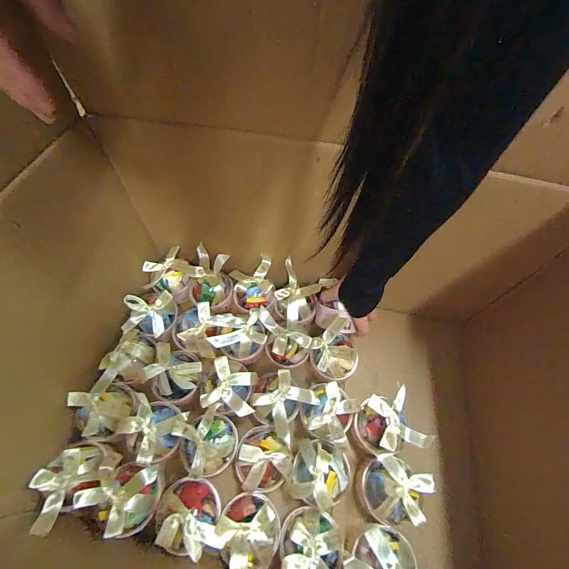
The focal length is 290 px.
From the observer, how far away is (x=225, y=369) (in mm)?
451

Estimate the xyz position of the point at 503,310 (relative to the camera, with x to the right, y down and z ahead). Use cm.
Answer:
(33.4, 4.0, 44.5)

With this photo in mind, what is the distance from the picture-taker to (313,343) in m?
0.493

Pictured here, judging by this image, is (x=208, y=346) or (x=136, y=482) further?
(x=208, y=346)

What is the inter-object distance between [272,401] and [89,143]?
17.30 inches

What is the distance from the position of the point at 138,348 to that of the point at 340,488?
1.240 feet

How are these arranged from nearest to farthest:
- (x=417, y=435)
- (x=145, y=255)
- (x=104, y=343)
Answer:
(x=417, y=435) < (x=104, y=343) < (x=145, y=255)

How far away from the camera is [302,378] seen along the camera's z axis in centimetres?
54.0

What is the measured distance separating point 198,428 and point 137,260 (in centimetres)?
31.1

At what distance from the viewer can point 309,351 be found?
521mm

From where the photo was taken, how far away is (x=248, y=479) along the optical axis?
15.66 inches

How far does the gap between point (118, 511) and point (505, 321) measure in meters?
0.593

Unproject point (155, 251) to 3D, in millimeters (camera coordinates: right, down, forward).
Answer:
(-254, -65, 573)

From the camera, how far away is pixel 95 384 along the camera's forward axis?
0.444 m

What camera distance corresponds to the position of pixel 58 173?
35.2cm

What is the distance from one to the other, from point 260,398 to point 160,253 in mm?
347

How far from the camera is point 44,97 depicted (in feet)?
0.592

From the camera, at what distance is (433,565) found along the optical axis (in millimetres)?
410

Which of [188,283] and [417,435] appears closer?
[417,435]

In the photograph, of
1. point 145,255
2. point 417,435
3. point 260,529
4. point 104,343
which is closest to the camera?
point 260,529

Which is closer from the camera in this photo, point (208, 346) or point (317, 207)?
point (317, 207)

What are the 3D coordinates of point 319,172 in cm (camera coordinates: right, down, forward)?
(4.5, -14.7, 38.3)

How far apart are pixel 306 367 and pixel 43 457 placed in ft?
1.344
